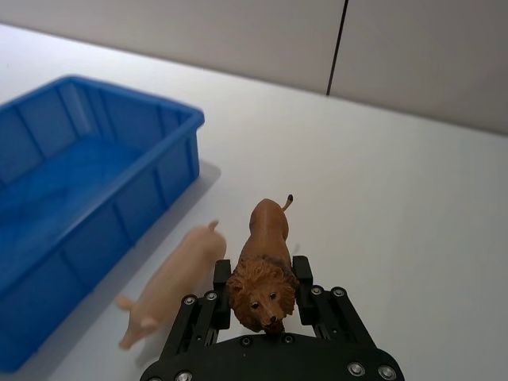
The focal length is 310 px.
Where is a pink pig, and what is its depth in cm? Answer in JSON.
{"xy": [186, 269], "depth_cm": 19.8}
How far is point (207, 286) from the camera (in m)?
0.24
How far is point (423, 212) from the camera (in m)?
0.30
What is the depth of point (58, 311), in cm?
20.9
